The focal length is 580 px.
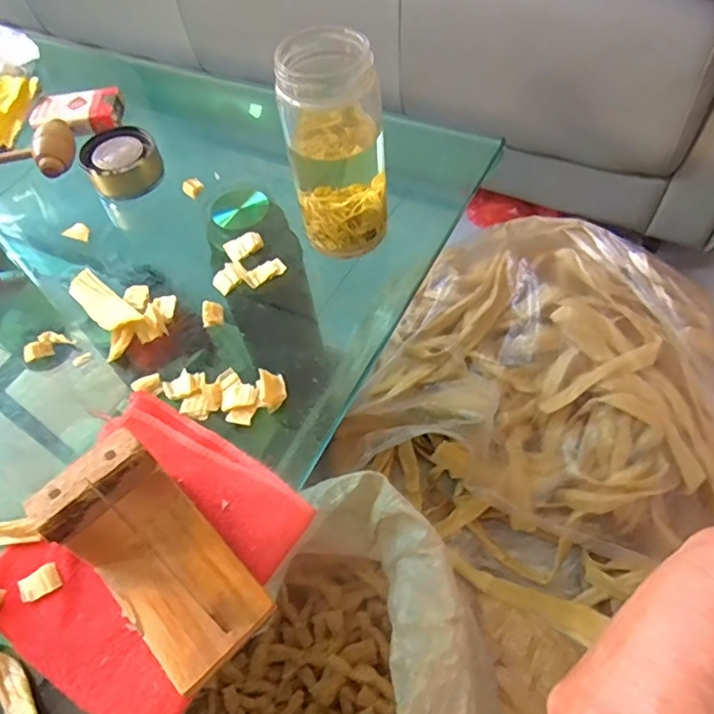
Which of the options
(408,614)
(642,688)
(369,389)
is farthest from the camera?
(369,389)

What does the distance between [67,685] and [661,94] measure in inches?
32.36

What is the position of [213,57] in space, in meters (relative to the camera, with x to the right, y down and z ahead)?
(-0.254, -0.531, 1.020)

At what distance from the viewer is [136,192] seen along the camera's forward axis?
545 mm

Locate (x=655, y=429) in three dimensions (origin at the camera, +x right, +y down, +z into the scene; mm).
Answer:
(350, 85, 674)

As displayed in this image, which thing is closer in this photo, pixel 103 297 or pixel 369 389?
pixel 103 297

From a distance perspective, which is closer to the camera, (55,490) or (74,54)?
(55,490)

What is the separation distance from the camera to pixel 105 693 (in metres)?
0.296

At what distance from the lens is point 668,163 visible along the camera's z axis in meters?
0.796

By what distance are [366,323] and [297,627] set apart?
42.4 cm

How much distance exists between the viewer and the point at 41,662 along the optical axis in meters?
0.312

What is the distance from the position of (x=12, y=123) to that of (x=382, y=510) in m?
0.526

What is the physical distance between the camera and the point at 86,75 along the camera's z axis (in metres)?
0.676

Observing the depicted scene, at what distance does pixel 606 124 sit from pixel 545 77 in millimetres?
106

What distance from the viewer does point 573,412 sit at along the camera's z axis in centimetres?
70.6

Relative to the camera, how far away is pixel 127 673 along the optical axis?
30.2cm

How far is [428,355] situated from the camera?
786mm

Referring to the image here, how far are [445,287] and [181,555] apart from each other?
56.3 cm

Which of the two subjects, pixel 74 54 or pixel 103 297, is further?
pixel 74 54

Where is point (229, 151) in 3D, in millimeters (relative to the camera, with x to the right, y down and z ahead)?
(-159, -257, 720)

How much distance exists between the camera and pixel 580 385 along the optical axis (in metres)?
0.720

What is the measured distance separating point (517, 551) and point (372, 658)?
0.812 ft

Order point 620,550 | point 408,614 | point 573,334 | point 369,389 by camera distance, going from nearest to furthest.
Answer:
1. point 408,614
2. point 620,550
3. point 573,334
4. point 369,389
